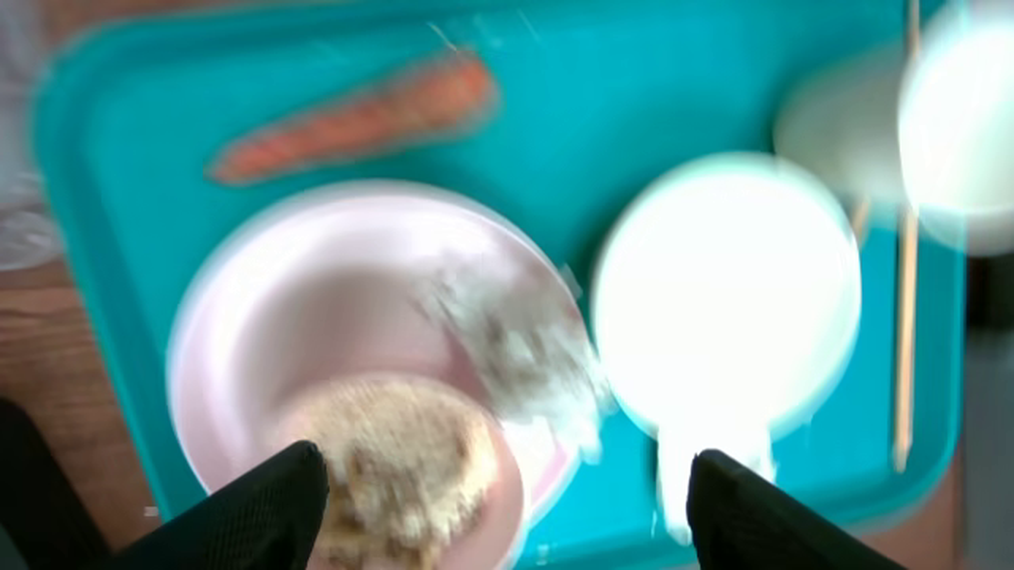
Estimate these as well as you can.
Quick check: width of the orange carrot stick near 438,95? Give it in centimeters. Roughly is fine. ~2 cm
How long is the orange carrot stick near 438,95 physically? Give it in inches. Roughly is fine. ~5 in
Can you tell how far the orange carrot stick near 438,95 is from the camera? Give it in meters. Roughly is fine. ~0.20 m
